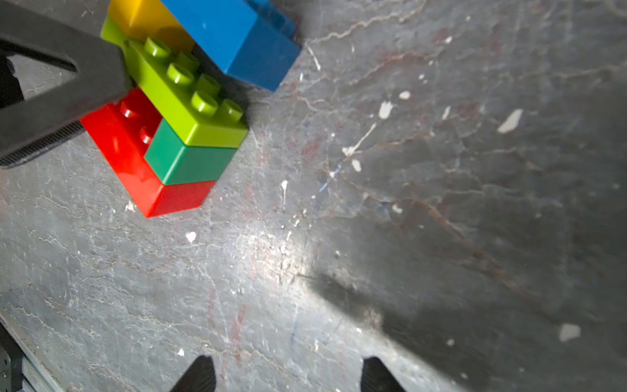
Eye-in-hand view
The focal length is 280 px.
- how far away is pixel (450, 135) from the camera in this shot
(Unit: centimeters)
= 9.6
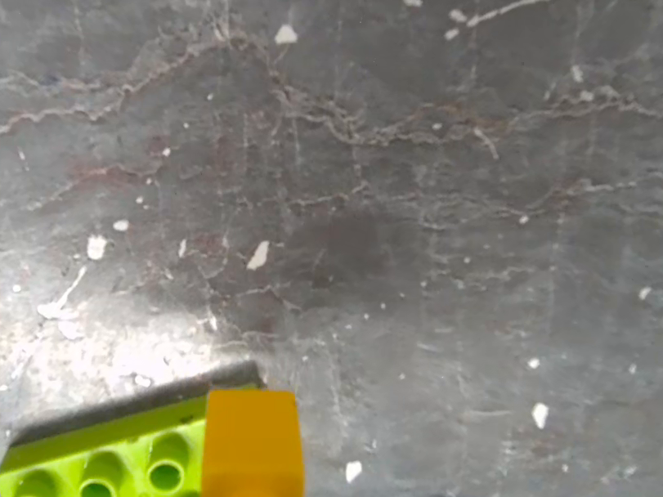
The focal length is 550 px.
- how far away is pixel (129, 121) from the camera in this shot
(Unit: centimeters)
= 11.1
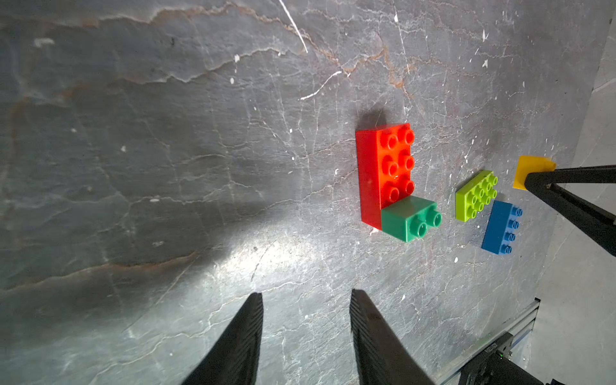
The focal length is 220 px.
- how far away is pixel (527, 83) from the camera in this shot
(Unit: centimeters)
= 28.0
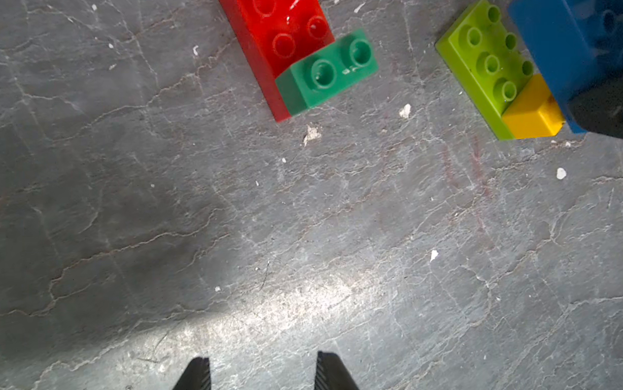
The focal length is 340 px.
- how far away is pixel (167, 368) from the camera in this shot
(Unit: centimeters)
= 13.9
